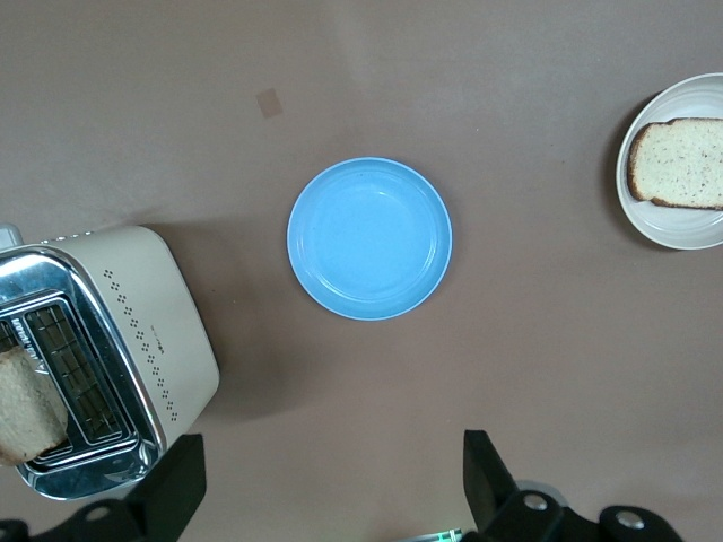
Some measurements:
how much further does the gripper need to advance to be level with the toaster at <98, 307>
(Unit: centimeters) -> approx. 22.6cm
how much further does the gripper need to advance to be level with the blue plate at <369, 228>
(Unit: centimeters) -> approx. 38.4cm
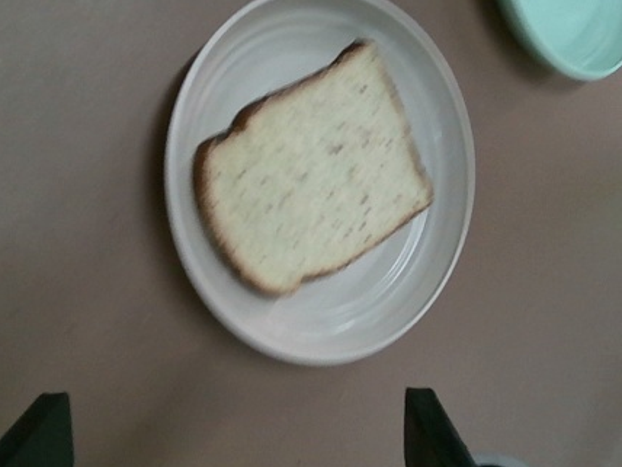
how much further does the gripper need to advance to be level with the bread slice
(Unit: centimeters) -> approx. 14.2cm
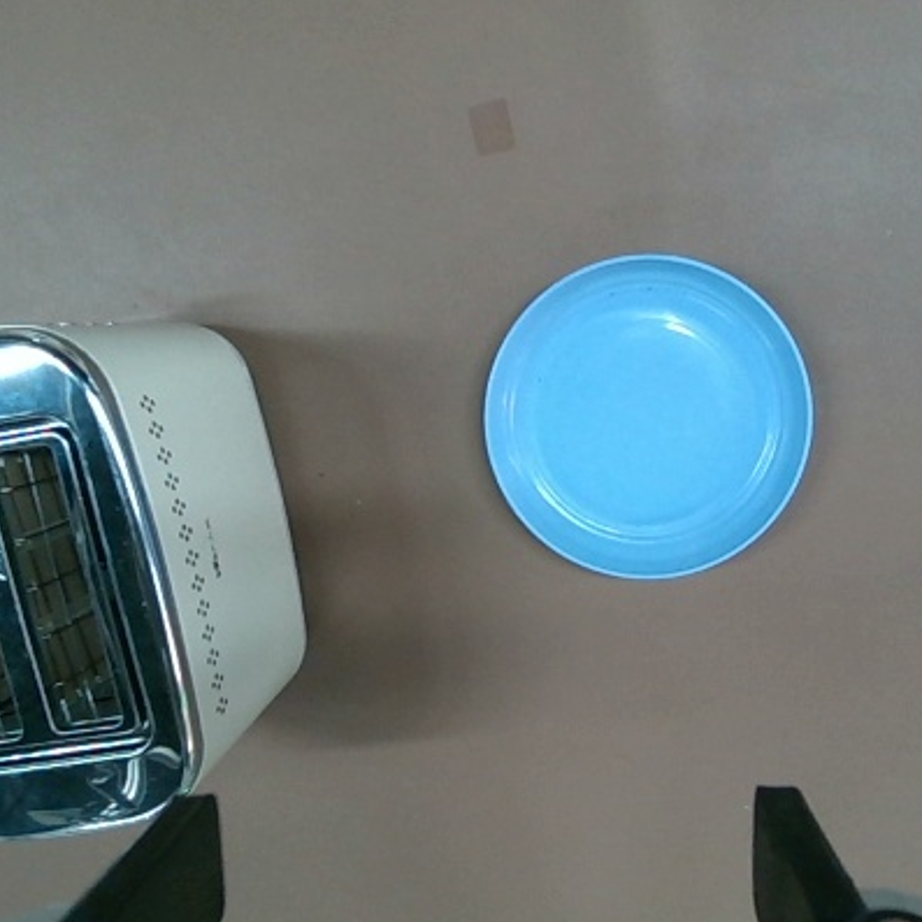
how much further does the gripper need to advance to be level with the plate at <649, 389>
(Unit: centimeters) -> approx. 40.2cm
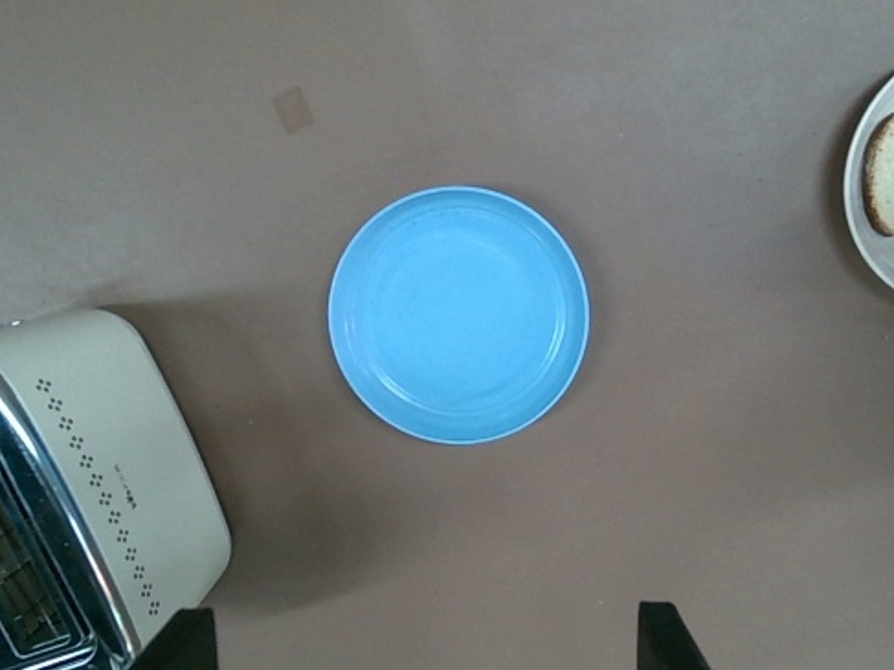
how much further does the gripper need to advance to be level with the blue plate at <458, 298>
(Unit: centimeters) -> approx. 39.8cm
